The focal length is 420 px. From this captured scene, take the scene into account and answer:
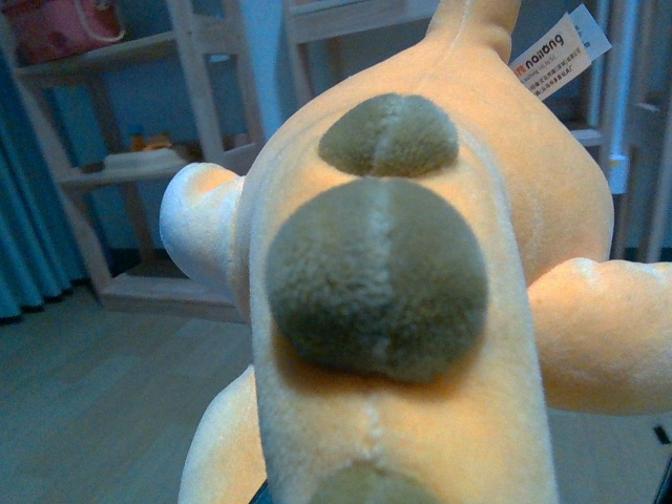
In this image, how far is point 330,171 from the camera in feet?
0.211

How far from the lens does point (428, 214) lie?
0.055 m

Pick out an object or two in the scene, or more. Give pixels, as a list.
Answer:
- white tag (560, 46)

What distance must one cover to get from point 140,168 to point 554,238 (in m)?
1.180

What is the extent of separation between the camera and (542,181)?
10.4 cm

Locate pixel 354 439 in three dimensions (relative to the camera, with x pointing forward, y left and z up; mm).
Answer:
(50, -2, -22)

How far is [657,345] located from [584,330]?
1.5 cm

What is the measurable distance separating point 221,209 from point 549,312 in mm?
91

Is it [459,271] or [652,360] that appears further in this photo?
[652,360]

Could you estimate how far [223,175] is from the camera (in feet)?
0.463

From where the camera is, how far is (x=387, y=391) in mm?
53

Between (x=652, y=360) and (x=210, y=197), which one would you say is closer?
(x=652, y=360)

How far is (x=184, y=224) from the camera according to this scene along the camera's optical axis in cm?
12.9

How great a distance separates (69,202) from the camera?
1.346 m

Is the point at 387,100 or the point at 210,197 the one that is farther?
the point at 210,197

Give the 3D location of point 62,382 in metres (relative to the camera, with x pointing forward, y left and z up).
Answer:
(1.066, 0.705, -0.324)

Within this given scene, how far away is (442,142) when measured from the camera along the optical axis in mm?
64
